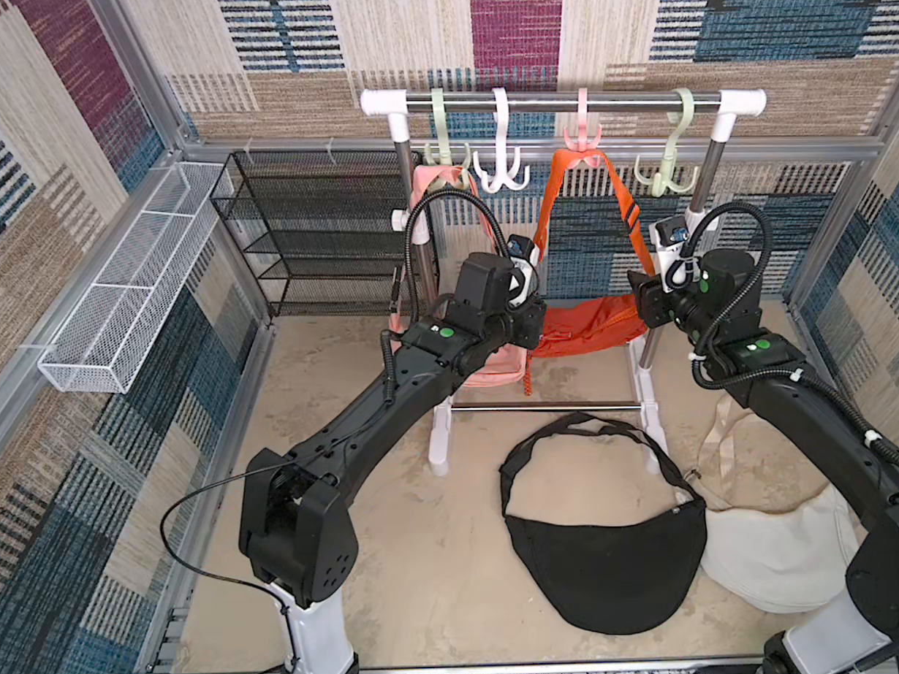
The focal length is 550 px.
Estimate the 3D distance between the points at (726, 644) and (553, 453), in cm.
39.0
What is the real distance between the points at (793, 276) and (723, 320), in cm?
73.0
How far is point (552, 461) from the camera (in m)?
0.990
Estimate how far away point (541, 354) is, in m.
0.960
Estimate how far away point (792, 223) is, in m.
1.121
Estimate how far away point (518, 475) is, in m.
0.963
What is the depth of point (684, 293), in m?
0.714
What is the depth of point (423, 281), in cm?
86.6
